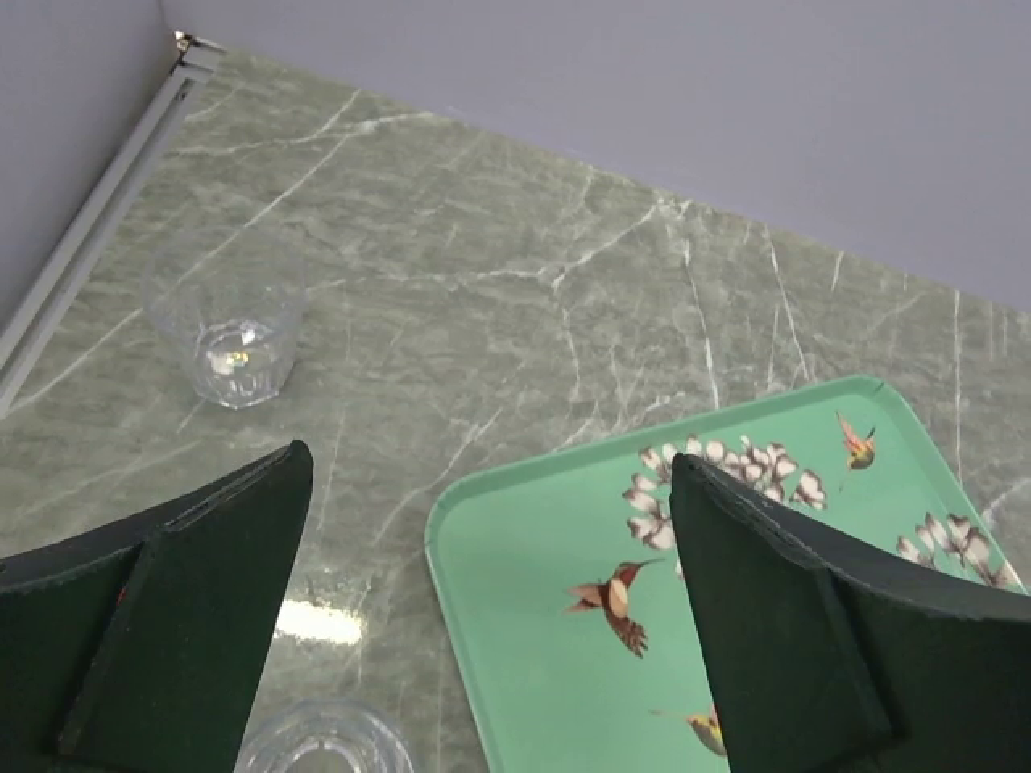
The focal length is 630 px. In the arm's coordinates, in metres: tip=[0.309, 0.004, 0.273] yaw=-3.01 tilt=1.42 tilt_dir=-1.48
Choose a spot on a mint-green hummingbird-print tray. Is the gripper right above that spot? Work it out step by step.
Mint-green hummingbird-print tray: pixel (574, 640)
Spot straight below the gripper: (375, 639)
Error right in the picture ~ 0.122 m
Error up in the picture ~ 0.006 m
Picture right, in the arm's axes = (cos(yaw), sin(yaw)) = (cos(-3.01), sin(-3.01)) = (-0.991, -0.131)
Picture up, in the arm's axes = (-sin(yaw), cos(yaw)) = (0.131, -0.991)
Move = error right * picture right + error up * picture up = 0.122 * (-0.991, -0.131) + 0.006 * (0.131, -0.991) = (-0.120, -0.022) m
Target = tip + move = (0.309, 0.004) + (-0.120, -0.022) = (0.189, -0.018) m
Length of the move = sqrt((-0.120)**2 + (-0.022)**2) = 0.122 m
Lined up (within 0.02 m)? 0.122 >= 0.02, so no
